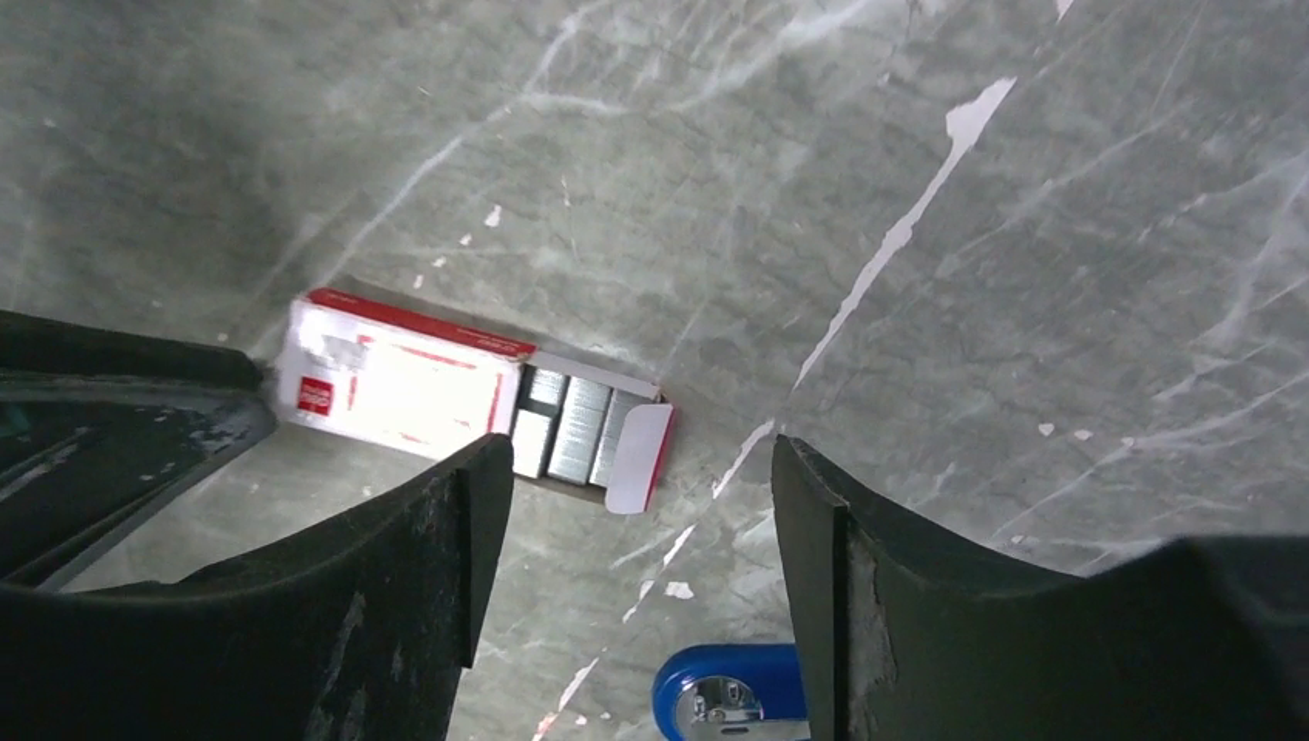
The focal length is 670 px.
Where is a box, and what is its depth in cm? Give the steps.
Pixel: (397, 378)
Opposite edges: (285, 347), (662, 453)
Size in the image = √((662 - 285)² + (453 - 347)²) = 392 px
True size ≈ 11.3 cm
Distance = focal length × true size / size in the image = 670 × 11.3 / 392 = 19.3 cm
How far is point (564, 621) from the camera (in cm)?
22.0
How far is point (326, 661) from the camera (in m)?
0.069
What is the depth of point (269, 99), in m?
0.193
